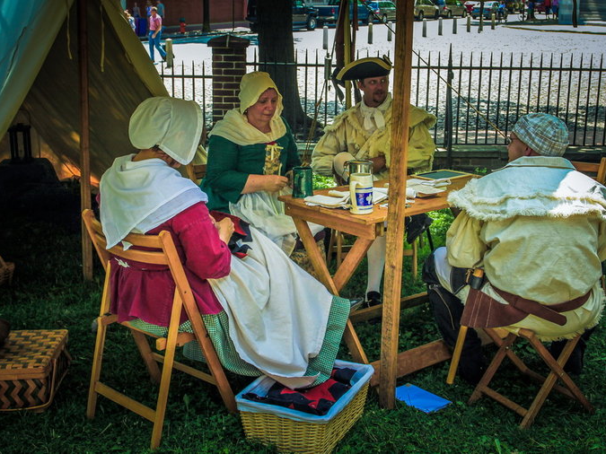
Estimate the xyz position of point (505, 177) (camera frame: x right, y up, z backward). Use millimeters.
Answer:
(850, 210, -2804)

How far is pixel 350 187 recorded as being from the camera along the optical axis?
296 centimetres

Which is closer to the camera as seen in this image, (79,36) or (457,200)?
(457,200)

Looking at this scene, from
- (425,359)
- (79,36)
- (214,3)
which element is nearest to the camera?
(425,359)

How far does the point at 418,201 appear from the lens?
326 cm

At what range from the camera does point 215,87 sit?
26.5 ft

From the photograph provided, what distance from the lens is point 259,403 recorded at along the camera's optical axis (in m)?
2.62

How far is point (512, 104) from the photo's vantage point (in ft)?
44.9

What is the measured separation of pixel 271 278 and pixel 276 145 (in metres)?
1.19

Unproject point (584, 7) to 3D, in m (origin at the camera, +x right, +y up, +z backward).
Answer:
(11.75, 9.15, -27.79)

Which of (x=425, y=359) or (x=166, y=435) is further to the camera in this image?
(x=425, y=359)

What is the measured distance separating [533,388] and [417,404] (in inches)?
23.8

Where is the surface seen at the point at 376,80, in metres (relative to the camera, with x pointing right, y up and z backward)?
(0.46, 0.91, -4.15)

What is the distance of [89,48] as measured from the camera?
4.77 metres

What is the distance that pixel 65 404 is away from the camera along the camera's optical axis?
3019 millimetres

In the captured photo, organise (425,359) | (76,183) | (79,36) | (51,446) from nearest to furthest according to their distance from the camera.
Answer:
(51,446) → (425,359) → (79,36) → (76,183)

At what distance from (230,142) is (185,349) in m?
1.19

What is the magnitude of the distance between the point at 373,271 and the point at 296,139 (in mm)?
5260

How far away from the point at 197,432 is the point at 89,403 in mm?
514

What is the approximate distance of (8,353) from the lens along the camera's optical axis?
304cm

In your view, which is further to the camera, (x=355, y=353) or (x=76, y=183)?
(x=76, y=183)

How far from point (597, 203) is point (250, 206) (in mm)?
1816

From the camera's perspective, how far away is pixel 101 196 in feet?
9.00
